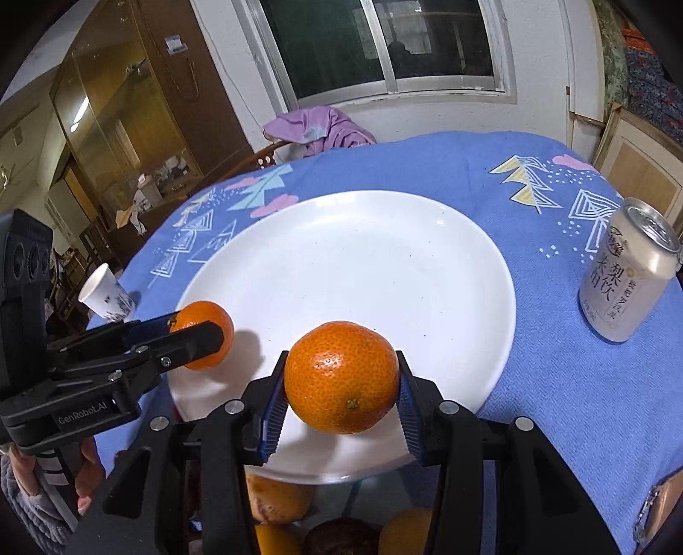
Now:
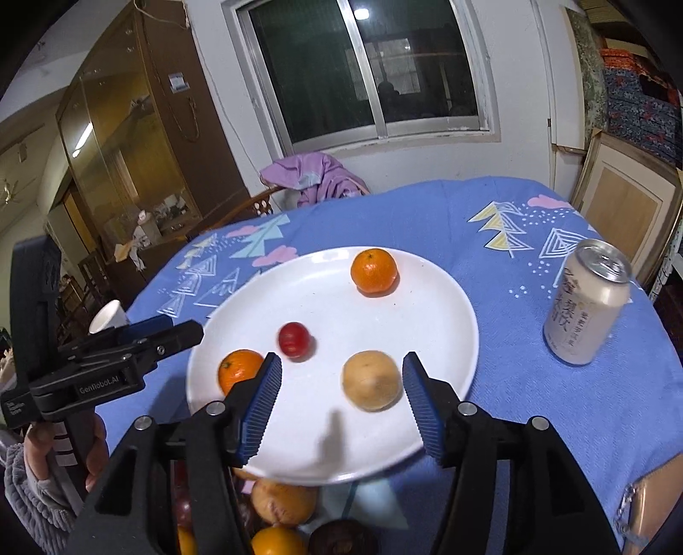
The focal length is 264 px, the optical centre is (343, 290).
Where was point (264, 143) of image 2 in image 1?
[268, 99]
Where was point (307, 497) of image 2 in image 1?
[300, 495]
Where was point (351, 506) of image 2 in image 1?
[354, 505]
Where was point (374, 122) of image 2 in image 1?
[383, 78]
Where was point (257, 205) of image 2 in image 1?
[261, 161]
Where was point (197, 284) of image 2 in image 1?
[192, 240]
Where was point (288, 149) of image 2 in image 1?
[293, 104]
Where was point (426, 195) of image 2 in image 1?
[442, 144]
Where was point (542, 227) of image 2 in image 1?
[570, 186]
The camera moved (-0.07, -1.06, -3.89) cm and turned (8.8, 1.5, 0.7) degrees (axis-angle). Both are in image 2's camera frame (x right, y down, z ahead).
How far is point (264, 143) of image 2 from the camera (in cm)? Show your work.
Match in image 1: (268, 99)
Lens distortion: too large to triangulate
Depth ~ 120.1 cm
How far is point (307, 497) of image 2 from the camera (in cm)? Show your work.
Match in image 1: (300, 495)
Lens distortion: too large to triangulate
Depth ~ 12.8 cm
